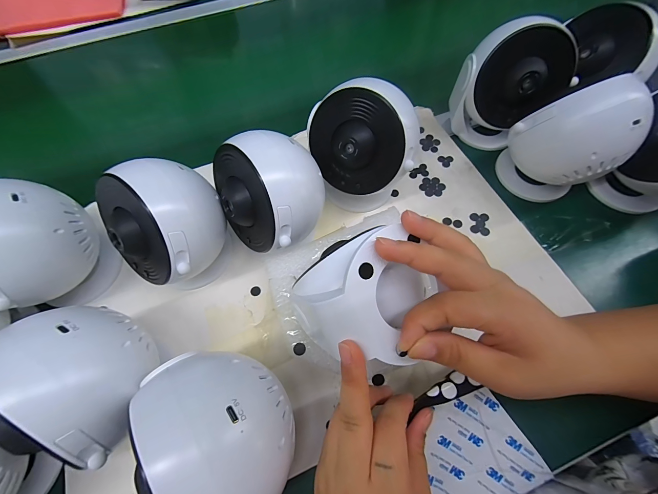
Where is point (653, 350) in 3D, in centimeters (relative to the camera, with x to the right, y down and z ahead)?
(20.2, 6.4, 17.8)

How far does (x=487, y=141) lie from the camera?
0.371m

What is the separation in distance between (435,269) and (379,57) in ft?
3.901

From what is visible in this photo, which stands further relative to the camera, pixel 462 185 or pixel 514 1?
pixel 514 1

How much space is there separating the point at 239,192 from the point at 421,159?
0.243 metres

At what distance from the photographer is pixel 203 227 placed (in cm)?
23.2

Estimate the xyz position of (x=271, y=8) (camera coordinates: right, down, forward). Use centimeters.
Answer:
(-19.8, -81.7, 97.7)

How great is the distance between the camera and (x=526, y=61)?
29.5 centimetres

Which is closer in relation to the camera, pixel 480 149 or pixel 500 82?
pixel 500 82

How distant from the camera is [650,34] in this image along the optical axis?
0.289 meters

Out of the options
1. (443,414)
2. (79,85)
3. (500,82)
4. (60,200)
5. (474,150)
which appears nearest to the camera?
(443,414)

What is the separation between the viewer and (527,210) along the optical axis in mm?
331

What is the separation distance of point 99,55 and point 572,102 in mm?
1232

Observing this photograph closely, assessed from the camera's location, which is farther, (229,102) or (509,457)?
(229,102)

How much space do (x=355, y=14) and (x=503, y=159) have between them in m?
0.968

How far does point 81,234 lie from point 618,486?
1.478 ft

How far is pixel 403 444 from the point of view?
0.160 m

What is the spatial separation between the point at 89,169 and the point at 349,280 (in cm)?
122.5

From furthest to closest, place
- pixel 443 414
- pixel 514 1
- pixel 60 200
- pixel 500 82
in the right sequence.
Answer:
pixel 514 1
pixel 500 82
pixel 60 200
pixel 443 414

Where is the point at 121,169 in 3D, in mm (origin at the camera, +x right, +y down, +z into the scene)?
(-157, -58, 215)

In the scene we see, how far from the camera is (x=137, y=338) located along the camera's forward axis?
20.7 cm

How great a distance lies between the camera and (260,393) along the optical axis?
0.178m

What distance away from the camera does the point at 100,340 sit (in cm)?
18.5
